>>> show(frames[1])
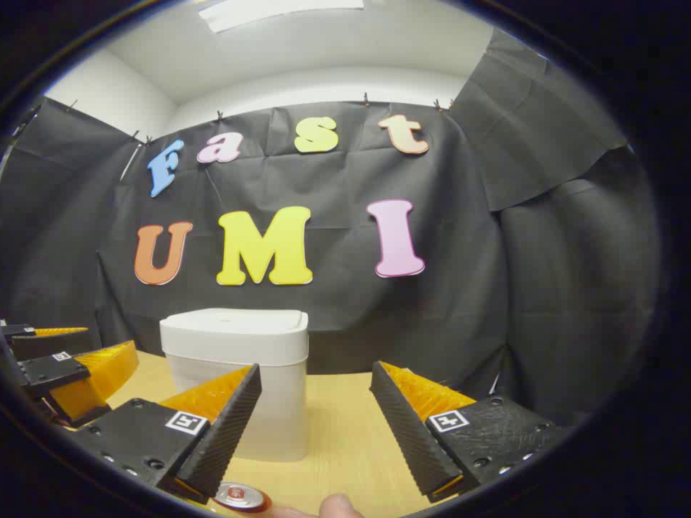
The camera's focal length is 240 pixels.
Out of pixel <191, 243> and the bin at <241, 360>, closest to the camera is the bin at <241, 360>.
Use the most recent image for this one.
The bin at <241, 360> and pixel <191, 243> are 76.2 centimetres apart.
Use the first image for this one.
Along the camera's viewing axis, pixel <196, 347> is 21.4 centimetres out.
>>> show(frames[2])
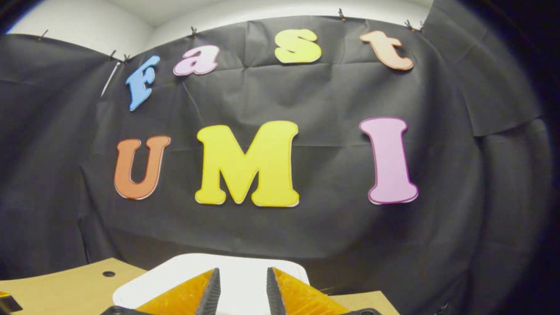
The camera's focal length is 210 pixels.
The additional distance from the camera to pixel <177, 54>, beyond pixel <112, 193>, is 17.4 centimetres.
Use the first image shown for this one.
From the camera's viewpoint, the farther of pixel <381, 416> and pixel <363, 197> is pixel <363, 197>.
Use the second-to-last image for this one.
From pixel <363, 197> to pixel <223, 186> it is 57.9 centimetres.
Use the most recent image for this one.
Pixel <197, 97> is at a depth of 75.4 centimetres.
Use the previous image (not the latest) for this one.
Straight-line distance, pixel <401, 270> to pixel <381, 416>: 50.0 centimetres.
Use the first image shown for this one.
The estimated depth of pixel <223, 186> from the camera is 82.2 centimetres.
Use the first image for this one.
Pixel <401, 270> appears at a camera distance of 73.5 centimetres.
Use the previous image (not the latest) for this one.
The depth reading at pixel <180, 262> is 74.0 centimetres.
